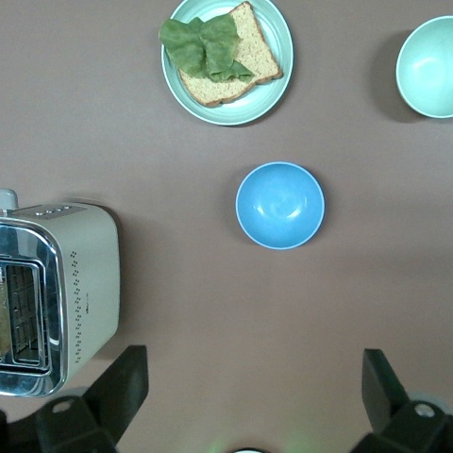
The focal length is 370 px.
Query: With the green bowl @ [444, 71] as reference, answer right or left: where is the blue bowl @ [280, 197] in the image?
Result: left
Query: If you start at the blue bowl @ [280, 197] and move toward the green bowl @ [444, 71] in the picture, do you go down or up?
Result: up
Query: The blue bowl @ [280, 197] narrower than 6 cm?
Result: no
